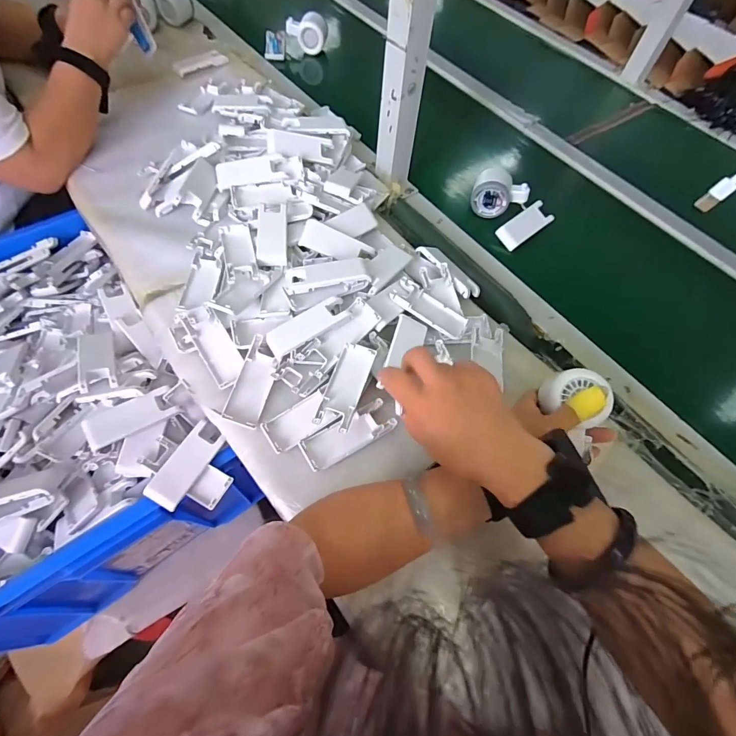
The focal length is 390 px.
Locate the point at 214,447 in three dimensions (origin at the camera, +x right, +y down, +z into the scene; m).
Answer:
(-0.179, 0.092, 0.452)

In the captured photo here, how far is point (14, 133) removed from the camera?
21.05 inches

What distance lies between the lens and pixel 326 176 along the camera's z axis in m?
0.59

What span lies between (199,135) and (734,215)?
43.82 inches

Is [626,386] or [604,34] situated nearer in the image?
[626,386]

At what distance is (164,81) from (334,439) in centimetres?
75.7

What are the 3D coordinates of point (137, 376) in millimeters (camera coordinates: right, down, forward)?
(-278, 10, 472)

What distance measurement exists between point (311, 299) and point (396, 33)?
33.9cm

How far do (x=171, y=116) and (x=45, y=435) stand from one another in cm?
56.6

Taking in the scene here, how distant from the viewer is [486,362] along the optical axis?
0.48 meters

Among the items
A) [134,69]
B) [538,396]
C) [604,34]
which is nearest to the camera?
[538,396]

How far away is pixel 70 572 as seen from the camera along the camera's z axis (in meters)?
0.42

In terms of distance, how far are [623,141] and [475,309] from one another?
2.979ft

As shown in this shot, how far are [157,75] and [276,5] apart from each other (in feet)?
5.95

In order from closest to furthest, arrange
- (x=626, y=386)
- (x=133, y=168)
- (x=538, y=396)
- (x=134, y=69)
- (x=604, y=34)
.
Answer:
(x=538, y=396)
(x=626, y=386)
(x=133, y=168)
(x=134, y=69)
(x=604, y=34)

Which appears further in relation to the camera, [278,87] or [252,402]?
[278,87]

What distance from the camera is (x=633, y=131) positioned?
3.338 ft

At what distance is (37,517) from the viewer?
42.9cm

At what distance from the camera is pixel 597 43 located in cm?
94.8

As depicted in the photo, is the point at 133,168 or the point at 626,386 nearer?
the point at 626,386

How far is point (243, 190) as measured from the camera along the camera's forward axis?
566 millimetres

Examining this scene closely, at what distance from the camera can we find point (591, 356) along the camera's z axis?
506 millimetres

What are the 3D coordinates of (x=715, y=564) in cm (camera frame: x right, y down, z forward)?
(35.7, 20.2, 39.9)
